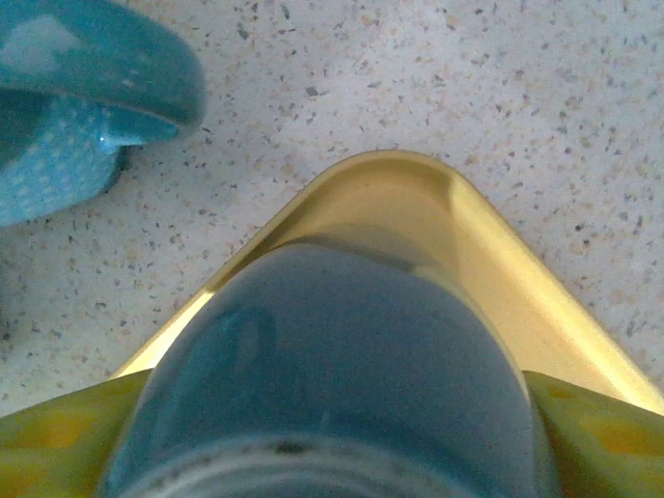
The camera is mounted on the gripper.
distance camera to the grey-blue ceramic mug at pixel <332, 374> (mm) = 59
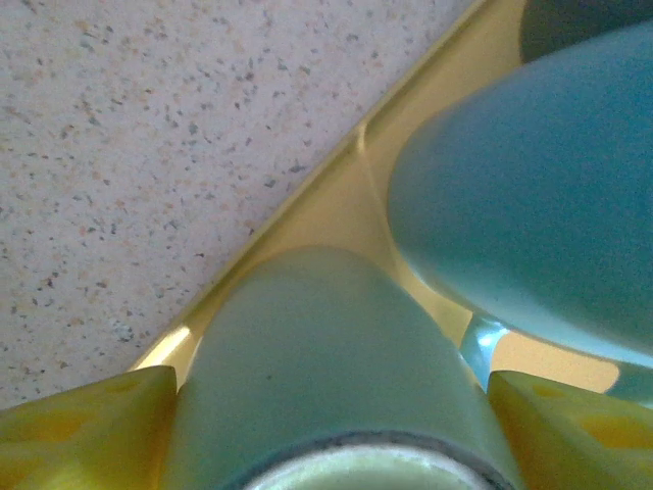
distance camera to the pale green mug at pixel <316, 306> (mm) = 89
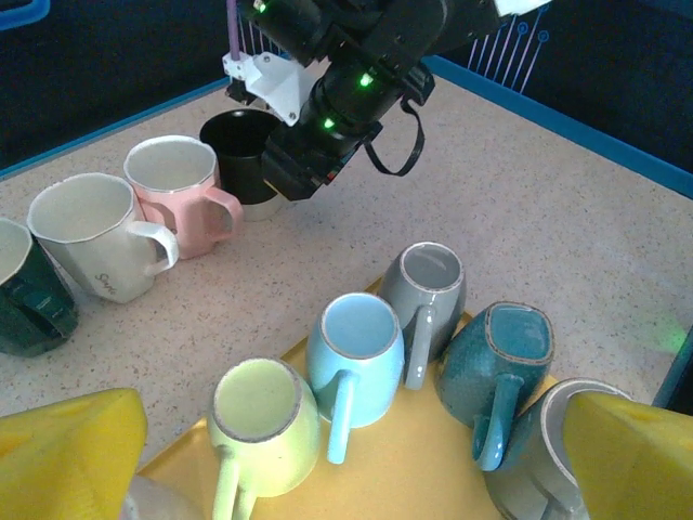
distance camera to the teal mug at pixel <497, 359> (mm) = 292
